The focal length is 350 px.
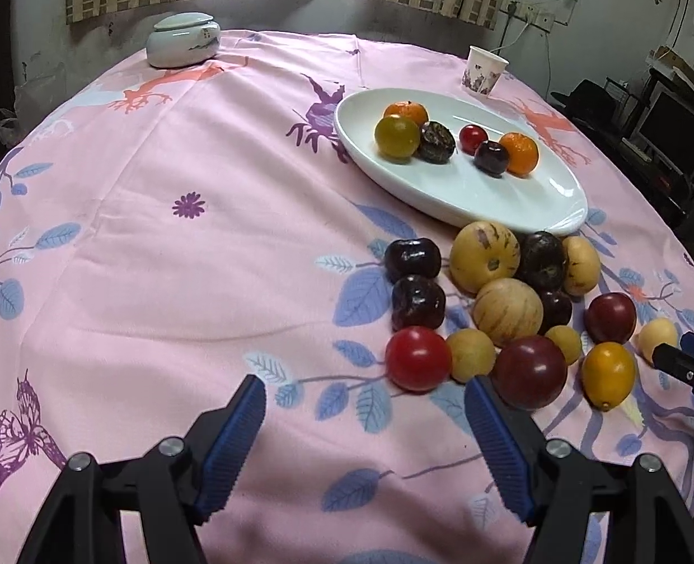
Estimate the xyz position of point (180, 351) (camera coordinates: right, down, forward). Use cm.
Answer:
(-8.5, 3.5, 15.7)

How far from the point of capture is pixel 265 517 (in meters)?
0.109

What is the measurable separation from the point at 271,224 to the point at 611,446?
0.259m

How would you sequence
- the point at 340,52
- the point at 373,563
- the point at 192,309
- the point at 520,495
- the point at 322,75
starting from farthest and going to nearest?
the point at 340,52 > the point at 322,75 > the point at 192,309 > the point at 373,563 > the point at 520,495

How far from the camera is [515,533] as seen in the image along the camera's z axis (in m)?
0.097

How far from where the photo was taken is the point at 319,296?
193 mm

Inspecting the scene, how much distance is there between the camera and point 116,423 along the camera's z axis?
12.2 centimetres

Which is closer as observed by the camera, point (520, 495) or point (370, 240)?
point (520, 495)

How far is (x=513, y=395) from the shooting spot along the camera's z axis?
0.479 feet

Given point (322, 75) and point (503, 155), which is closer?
point (503, 155)

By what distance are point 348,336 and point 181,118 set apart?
306 mm

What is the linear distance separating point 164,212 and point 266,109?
0.179 m

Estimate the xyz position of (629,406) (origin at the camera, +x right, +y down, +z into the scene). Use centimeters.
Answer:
(19.3, 8.5, 16.5)

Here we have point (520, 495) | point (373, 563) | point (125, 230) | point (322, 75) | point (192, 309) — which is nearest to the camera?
point (520, 495)

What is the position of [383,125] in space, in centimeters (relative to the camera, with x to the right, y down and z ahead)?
(3.0, -13.2, 27.0)

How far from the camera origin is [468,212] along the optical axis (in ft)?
0.682

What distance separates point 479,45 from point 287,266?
4.326 ft

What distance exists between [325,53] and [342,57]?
0.037m

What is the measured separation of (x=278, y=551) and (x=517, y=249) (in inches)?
7.98

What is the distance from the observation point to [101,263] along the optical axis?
18.2 centimetres

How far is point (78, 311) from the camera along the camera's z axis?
6.16 inches

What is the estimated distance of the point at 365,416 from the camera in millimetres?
150

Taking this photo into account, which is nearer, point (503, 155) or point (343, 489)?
point (343, 489)
